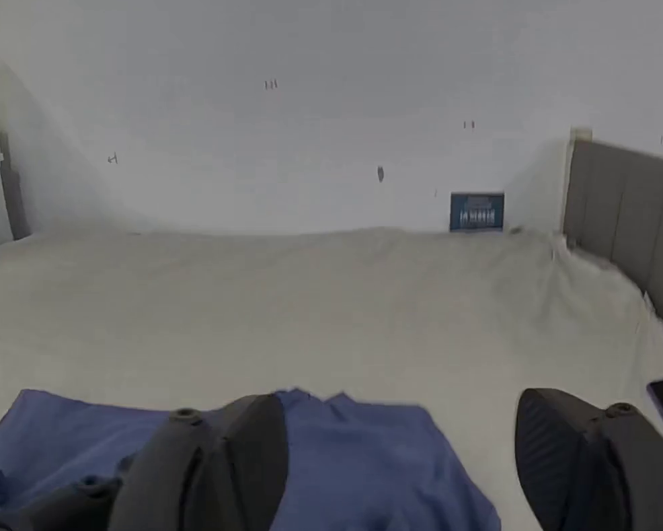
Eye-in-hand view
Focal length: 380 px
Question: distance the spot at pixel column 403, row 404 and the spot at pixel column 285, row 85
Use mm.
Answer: 972 mm

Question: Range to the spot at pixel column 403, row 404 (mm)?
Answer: 494 mm

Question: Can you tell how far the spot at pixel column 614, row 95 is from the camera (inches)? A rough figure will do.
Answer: 36 in

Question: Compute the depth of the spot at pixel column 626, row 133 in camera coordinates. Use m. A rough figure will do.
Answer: 0.96 m

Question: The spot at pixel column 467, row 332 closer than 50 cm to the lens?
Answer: no

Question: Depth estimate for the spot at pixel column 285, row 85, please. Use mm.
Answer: 1084 mm

